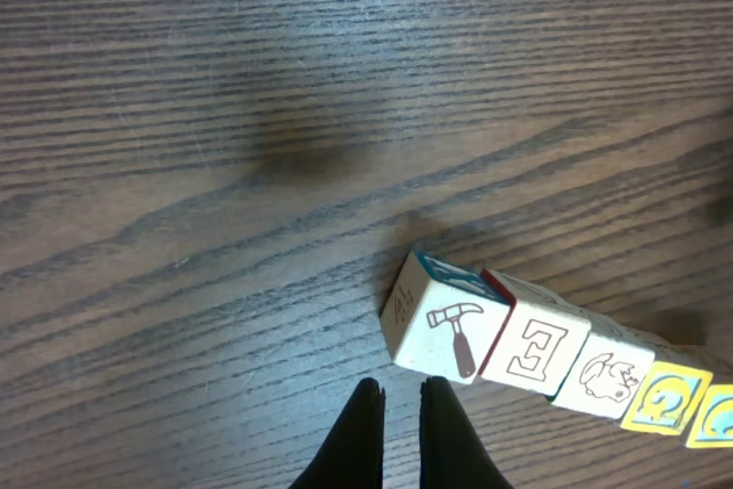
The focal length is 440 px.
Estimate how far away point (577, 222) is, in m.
0.167
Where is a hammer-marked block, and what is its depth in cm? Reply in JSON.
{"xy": [445, 310], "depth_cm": 13.4}
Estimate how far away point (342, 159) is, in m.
0.144
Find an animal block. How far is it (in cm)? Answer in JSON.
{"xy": [615, 357], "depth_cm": 15.1}
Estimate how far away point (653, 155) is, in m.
0.164
